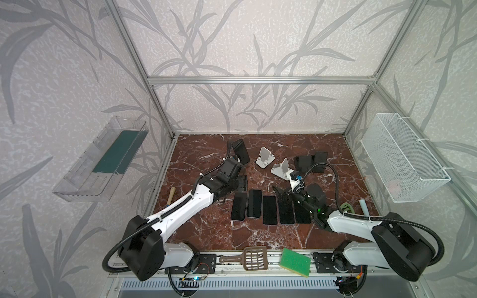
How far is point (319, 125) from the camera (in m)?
1.260
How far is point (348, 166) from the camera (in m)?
1.084
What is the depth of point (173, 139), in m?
1.254
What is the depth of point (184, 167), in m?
1.075
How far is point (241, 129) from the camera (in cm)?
127.6
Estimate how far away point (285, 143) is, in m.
1.197
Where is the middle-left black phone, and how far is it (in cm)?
(239, 203), 95.4 cm
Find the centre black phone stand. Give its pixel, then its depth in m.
(302, 163), 1.005 m
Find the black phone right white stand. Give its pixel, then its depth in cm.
(301, 212), 73.3 cm
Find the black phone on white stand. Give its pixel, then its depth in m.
(256, 194), 0.970 m
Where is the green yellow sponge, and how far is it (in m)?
(298, 262), 0.740 m
